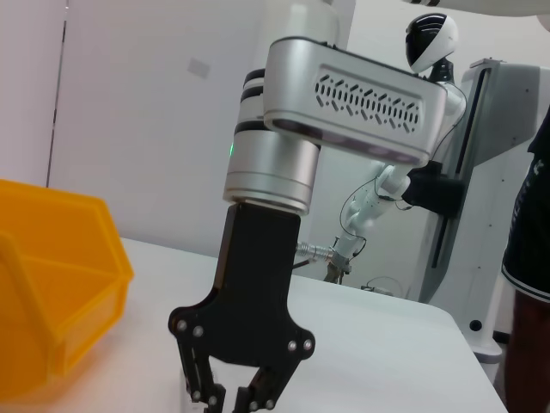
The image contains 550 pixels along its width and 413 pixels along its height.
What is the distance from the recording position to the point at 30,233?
0.434 meters

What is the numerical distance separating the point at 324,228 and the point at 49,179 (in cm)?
178.2

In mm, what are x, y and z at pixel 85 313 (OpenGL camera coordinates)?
(-125, -71, -359)

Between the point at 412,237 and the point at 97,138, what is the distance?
5.586 ft

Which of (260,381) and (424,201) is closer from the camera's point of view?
(260,381)

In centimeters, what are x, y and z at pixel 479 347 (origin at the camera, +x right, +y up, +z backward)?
(78.5, -51.5, -196.8)

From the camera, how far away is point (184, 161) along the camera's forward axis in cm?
76.6

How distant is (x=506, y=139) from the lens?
1819 mm

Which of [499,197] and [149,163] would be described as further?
[499,197]

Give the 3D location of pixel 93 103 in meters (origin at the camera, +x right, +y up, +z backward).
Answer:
(-0.253, 0.152, -0.759)

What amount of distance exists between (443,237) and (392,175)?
0.350m

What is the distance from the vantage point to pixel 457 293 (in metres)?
1.955

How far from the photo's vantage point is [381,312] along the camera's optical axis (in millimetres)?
641

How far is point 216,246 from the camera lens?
30.90 inches

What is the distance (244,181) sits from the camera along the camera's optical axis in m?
0.282

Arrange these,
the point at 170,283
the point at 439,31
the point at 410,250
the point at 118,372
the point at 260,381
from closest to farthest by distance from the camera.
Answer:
the point at 260,381 < the point at 118,372 < the point at 170,283 < the point at 439,31 < the point at 410,250

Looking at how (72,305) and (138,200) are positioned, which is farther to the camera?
(138,200)

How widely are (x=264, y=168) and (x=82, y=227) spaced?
214mm

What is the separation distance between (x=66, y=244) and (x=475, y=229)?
171.9 cm

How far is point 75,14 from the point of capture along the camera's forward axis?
0.738 meters

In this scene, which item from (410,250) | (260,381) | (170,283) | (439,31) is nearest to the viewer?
(260,381)

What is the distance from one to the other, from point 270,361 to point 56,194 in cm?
24.6

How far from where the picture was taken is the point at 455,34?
6.035 feet
